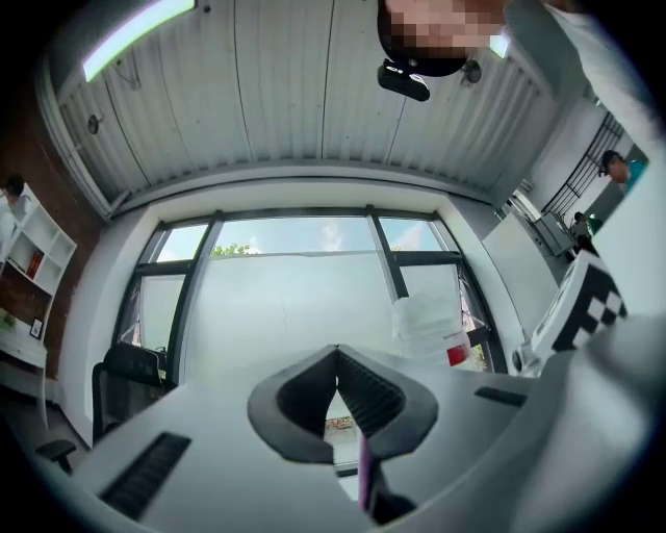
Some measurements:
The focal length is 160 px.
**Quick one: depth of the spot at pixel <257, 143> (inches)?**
46.7 in

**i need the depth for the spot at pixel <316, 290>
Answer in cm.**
116.7 cm

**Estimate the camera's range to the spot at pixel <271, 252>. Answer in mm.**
1325 mm

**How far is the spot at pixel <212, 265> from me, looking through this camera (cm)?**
120.6 cm

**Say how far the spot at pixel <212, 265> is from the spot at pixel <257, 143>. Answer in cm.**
123.2 cm

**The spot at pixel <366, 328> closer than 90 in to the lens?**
Yes

